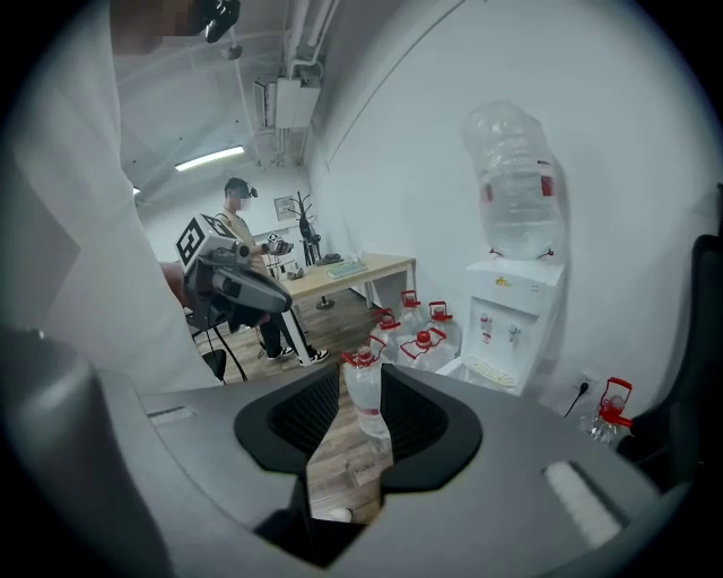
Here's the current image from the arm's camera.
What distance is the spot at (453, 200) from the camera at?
~774 millimeters

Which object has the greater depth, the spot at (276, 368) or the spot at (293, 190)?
The spot at (293, 190)

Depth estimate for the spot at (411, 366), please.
~715 millimeters

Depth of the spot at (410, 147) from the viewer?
~889 millimeters

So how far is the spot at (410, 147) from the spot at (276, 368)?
~2059 millimeters

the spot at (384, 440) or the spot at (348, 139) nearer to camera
The spot at (384, 440)

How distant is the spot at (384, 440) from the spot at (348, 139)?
~2561 millimeters

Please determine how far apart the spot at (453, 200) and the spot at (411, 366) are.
~852 millimeters

